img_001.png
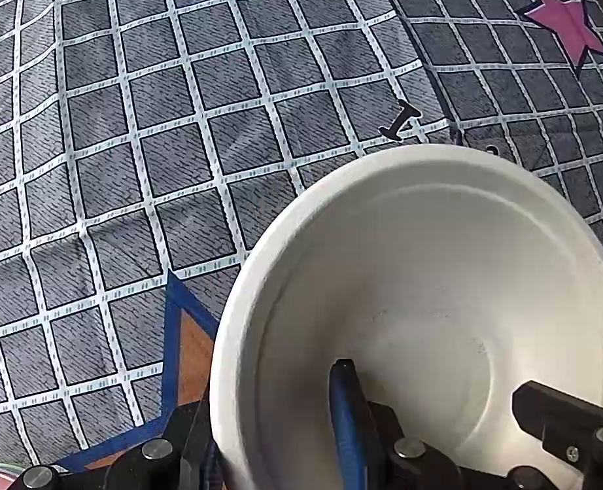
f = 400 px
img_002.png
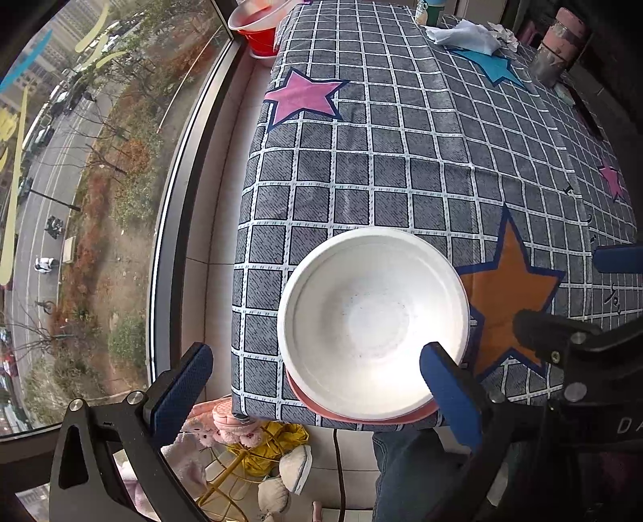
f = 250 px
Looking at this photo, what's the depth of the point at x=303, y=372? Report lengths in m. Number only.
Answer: 0.174
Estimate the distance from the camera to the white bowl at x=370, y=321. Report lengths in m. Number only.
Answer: 0.202
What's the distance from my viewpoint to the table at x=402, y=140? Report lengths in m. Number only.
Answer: 0.247
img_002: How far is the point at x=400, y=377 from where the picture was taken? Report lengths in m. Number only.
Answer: 0.180
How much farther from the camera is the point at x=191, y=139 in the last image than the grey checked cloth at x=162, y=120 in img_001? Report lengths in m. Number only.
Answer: 0.521
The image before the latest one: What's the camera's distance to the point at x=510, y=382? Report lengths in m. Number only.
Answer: 0.139
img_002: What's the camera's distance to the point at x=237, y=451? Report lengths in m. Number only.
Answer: 0.664
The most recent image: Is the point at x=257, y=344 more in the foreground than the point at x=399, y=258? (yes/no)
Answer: No
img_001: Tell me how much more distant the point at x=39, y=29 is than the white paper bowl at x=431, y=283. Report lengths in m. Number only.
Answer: 0.100
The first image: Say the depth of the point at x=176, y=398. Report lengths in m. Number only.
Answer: 0.222
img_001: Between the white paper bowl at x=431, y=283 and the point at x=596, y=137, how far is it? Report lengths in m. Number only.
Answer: 0.313
